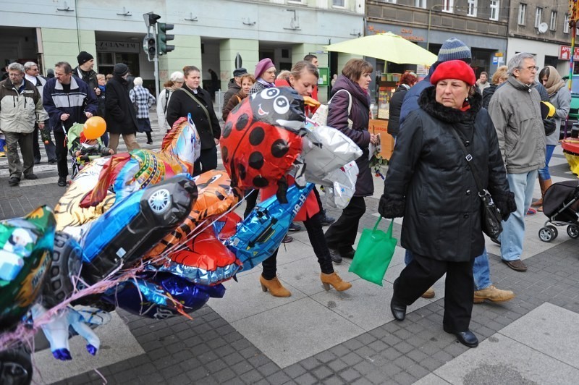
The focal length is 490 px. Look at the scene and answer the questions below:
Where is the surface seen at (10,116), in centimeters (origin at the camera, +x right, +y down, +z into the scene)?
(-446, -122, 777)

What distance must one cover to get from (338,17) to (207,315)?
2394 cm

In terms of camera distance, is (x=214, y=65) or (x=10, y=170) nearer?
(x=10, y=170)

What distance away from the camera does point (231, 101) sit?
5.96 m

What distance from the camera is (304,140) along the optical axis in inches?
110

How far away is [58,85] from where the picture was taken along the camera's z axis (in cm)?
758

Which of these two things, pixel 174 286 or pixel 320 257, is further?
pixel 320 257

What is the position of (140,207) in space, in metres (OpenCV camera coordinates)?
(-0.69, 0.07, 2.25)

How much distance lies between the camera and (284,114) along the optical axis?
2.61 metres

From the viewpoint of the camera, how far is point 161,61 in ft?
67.7

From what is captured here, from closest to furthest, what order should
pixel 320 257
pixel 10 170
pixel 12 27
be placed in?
pixel 320 257 < pixel 10 170 < pixel 12 27

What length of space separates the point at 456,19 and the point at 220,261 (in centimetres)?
3102

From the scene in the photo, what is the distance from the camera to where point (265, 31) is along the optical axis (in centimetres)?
2300

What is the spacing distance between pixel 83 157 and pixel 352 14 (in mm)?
23222

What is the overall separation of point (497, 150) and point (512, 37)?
113 ft

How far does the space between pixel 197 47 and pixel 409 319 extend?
769 inches

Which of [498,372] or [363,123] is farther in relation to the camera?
[363,123]

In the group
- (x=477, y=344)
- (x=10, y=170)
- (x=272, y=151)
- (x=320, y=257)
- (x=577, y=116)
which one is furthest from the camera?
(x=577, y=116)

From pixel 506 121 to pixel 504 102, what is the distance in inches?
7.3

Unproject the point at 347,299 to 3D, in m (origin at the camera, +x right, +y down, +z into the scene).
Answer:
(0.47, 0.88, 3.98)

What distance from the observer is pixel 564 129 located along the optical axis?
41.1ft

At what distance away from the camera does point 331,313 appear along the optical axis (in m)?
3.74

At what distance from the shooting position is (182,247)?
2621 millimetres
